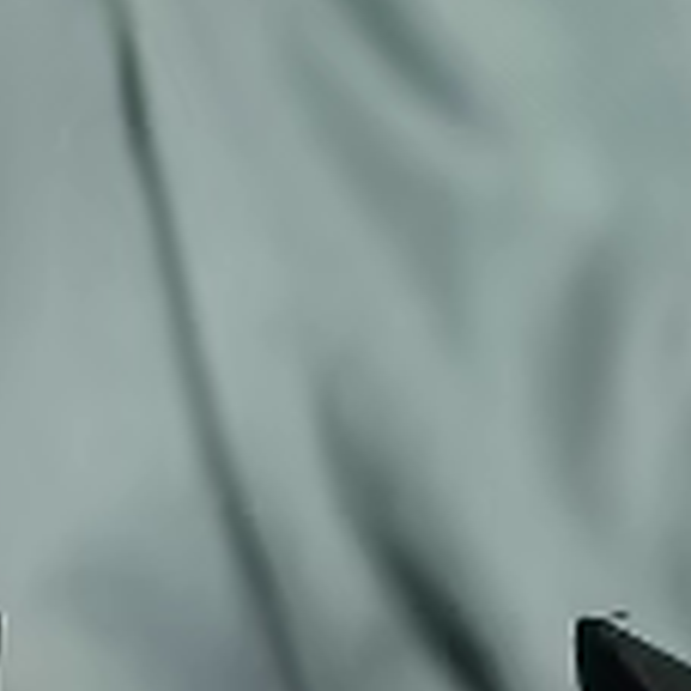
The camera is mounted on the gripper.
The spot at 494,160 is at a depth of 0.270 metres.
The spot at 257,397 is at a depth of 0.273 metres.
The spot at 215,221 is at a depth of 0.272 metres.
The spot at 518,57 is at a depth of 0.269 metres.
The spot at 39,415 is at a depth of 0.275 metres.
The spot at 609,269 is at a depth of 0.270 metres.
